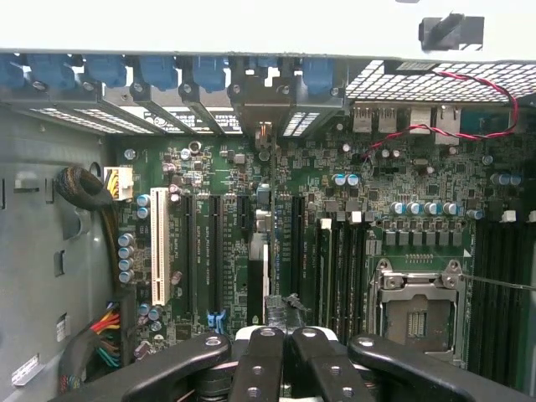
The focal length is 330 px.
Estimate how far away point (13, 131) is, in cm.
15.3
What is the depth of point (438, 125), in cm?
21.9
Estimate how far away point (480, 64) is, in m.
0.099
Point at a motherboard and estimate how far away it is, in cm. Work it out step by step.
Position in the image: (327, 219)
Endpoints: (123, 235), (475, 244)
Size in pixels = √((475 - 123)² + (244 - 235)²) = 352 px
Real size ≈ 26.9 cm
Depth = focal length × real size / size in pixels = 330 × 26.9 / 352 = 25.2 cm
